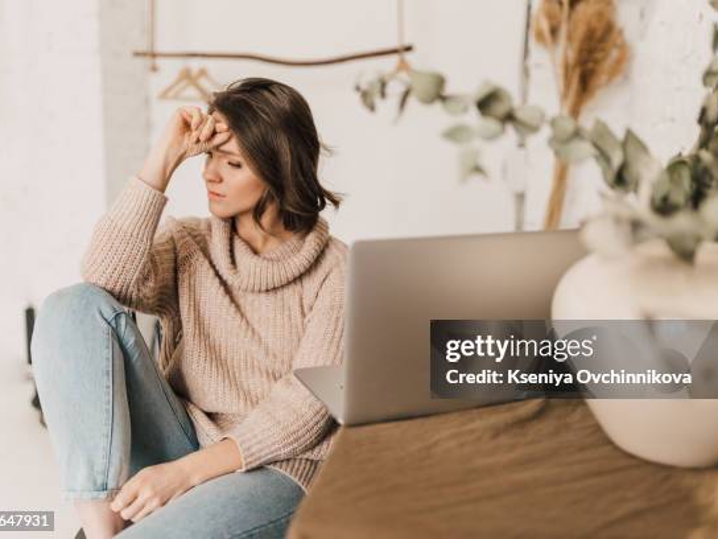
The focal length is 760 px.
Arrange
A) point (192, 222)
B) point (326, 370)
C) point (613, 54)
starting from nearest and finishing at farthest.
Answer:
1. point (326, 370)
2. point (192, 222)
3. point (613, 54)

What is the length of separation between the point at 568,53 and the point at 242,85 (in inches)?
51.9

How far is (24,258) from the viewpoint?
258cm

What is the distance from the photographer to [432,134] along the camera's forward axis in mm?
2518

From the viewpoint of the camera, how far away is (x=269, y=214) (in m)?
1.37

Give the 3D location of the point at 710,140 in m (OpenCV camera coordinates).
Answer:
(0.28, -0.10, 0.60)

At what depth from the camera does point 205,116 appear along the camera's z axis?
1308 millimetres

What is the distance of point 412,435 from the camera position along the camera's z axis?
2.14 ft

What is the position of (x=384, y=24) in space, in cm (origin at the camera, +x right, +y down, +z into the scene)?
(9, -81, 250)

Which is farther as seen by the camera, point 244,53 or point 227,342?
point 244,53

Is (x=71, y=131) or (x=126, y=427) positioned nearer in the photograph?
(x=126, y=427)

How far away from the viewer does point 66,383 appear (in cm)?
108

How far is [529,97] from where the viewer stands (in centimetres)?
247

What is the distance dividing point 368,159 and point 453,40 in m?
0.48

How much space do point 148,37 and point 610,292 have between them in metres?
2.39

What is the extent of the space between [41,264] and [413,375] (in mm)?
2142

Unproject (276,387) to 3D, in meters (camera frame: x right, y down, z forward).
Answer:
(-0.13, 0.19, 1.20)

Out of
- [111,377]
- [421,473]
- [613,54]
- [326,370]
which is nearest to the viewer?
[421,473]

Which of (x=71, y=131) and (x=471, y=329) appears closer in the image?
(x=471, y=329)

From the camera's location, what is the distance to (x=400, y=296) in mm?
688

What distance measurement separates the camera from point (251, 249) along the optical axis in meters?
1.34

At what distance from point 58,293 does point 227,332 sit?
28 cm

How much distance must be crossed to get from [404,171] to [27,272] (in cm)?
133
